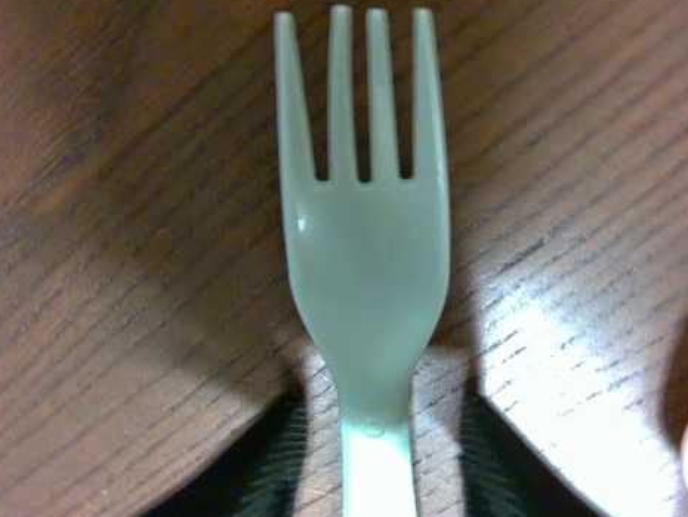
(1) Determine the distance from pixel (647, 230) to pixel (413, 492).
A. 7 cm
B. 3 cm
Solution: A. 7 cm
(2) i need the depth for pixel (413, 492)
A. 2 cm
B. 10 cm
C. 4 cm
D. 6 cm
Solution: B. 10 cm
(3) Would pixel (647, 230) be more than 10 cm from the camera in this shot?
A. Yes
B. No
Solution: B. No
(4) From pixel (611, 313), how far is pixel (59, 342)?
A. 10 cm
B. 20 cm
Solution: A. 10 cm
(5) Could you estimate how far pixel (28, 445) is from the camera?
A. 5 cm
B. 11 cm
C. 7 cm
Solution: B. 11 cm
